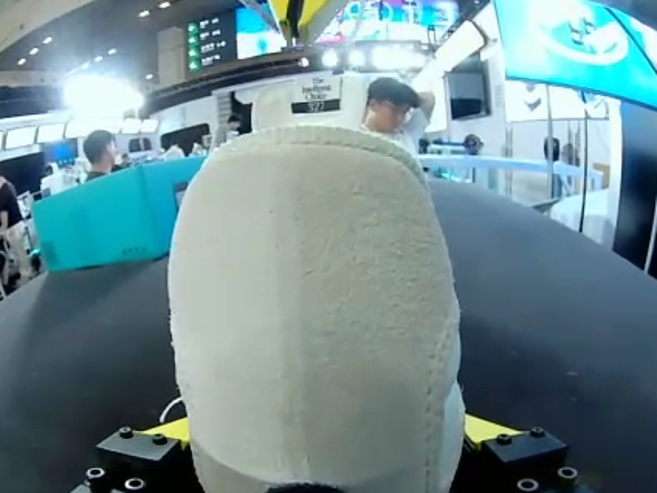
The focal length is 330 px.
Q: Which is the closer of the two, the spot at pixel (75,332) or the spot at pixel (495,129)? Answer in a sentence.
A: From the camera's viewpoint, the closer of the spot at pixel (75,332) and the spot at pixel (495,129) is the spot at pixel (75,332).
Q: What's the camera depth reading for the spot at pixel (225,334)? Answer in a sentence.
A: The estimated depth of the spot at pixel (225,334) from the camera is 2 in.
Q: Can you estimate how far the spot at pixel (225,334) is from the spot at pixel (502,348)? Answer in a sentence.
A: Between the spot at pixel (502,348) and the spot at pixel (225,334), the distance is 7 in.
Q: Give the depth of the spot at pixel (115,369) relative to the camera. Tell me briefly.
A: The spot at pixel (115,369) sits 7 in from the camera.
